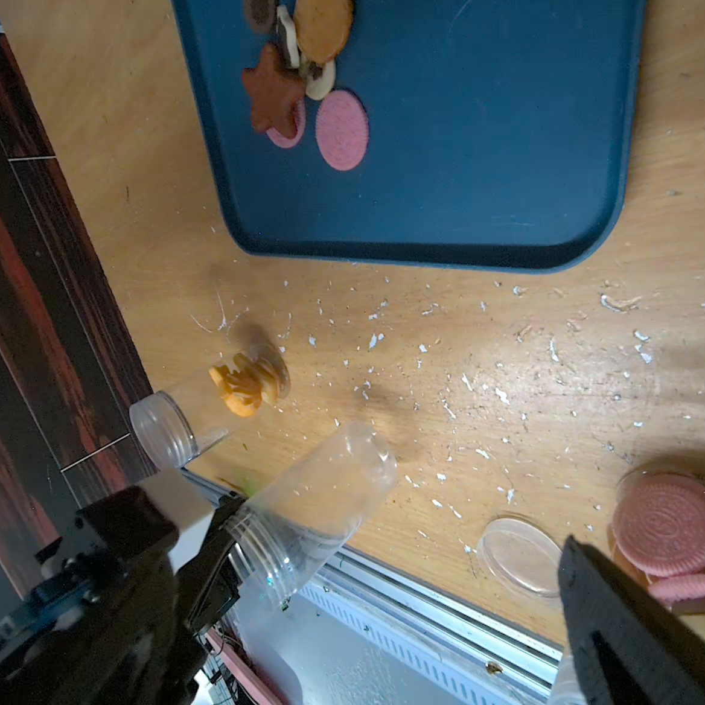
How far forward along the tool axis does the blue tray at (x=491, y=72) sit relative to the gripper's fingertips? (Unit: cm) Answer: around 16.7 centimeters
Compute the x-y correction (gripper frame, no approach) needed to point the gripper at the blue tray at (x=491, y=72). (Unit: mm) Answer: right: 59 millimeters, up: 108 millimeters
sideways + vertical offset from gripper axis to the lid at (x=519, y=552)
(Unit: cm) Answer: right: 11.2 centimeters, down: 17.5 centimeters
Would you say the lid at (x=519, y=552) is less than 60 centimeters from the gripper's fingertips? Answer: yes
